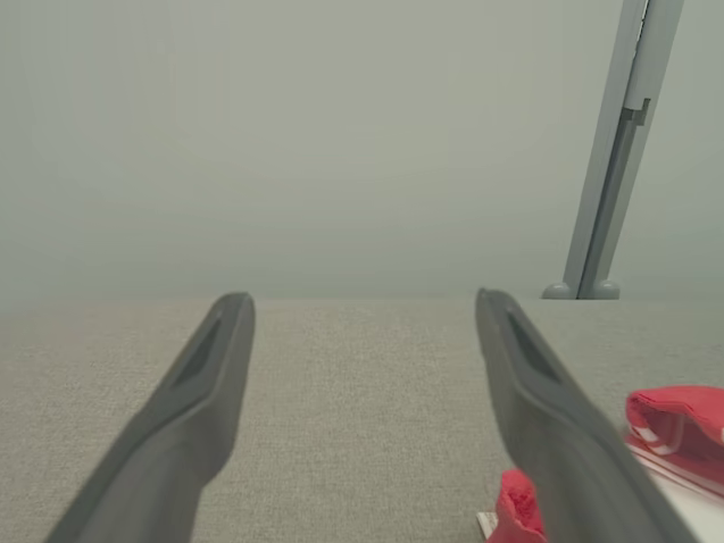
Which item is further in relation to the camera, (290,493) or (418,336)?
(418,336)

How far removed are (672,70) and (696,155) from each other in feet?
0.403

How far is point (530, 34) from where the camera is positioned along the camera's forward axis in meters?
0.645

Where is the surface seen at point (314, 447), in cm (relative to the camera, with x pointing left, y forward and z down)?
(2.7, 31.3, 9.9)

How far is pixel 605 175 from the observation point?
2.413ft

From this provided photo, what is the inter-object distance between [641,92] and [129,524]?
774 millimetres

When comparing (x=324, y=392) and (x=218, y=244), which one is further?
(x=218, y=244)

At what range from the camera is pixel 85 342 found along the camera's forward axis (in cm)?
41.9

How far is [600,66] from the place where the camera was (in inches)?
26.23

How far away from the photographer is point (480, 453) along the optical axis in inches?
12.15

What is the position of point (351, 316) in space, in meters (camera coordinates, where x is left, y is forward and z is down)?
(0.008, 0.458, 0.037)

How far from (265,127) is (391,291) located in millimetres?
281

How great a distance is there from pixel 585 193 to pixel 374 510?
59.6 centimetres

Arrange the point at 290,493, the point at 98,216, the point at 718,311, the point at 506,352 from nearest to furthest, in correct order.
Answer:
the point at 506,352
the point at 290,493
the point at 718,311
the point at 98,216

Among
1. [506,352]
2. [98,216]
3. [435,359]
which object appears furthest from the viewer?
[98,216]

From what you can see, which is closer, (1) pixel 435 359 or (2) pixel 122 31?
(1) pixel 435 359

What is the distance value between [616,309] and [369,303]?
215 millimetres

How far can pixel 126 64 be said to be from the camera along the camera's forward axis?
63.5 centimetres

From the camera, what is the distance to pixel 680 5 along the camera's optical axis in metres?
0.640

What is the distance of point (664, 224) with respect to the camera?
2.522ft

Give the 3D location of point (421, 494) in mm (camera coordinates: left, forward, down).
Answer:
(-30, 284, 115)

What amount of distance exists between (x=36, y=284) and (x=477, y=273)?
60.2 centimetres

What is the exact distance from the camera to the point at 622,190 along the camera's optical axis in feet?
2.438
